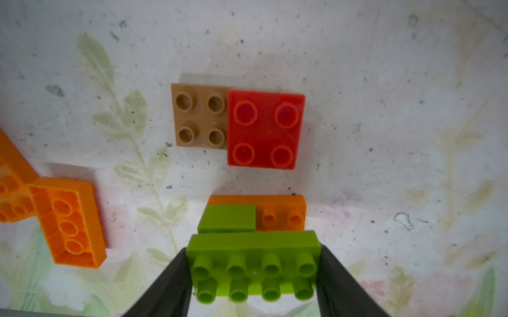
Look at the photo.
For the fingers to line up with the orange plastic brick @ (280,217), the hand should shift 1.8 centimetres right.
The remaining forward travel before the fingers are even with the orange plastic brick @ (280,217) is 2.3 centimetres.
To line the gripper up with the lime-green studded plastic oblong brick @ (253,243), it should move 0.0 centimetres right and 1.4 centimetres up.
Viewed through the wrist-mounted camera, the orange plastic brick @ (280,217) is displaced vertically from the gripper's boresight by 0.3 centimetres up.
